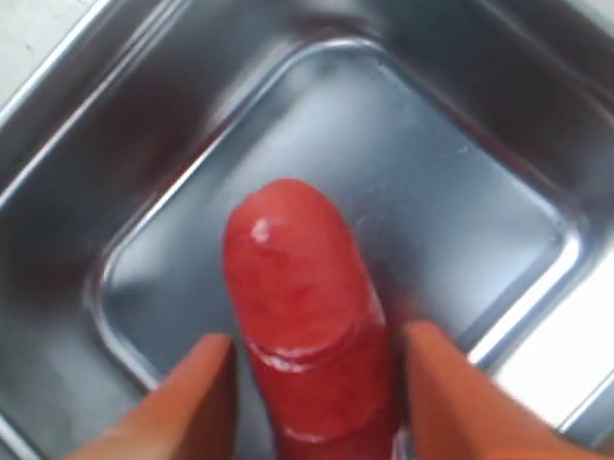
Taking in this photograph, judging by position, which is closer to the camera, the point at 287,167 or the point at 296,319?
the point at 296,319

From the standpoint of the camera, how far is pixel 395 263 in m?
0.166

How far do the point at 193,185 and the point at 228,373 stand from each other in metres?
0.079

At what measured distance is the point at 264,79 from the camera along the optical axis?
174mm

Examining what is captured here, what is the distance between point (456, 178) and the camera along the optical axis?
0.539 ft

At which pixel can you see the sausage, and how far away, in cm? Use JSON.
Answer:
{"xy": [302, 303], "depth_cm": 9.9}

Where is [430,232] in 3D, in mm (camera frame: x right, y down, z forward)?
(37, 1, 165)

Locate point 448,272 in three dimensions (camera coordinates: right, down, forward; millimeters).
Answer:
(41, 13, 163)

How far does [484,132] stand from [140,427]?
12.4 centimetres

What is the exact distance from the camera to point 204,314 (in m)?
0.173

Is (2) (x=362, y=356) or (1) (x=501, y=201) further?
(1) (x=501, y=201)

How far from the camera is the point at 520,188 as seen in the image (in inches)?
6.34

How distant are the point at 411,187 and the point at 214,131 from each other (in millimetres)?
63

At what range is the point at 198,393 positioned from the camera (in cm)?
9.2

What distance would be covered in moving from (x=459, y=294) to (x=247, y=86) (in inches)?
3.55

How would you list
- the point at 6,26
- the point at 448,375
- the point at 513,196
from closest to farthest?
1. the point at 448,375
2. the point at 513,196
3. the point at 6,26

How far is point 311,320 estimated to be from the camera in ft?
0.326

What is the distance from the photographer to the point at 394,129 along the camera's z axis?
0.550ft
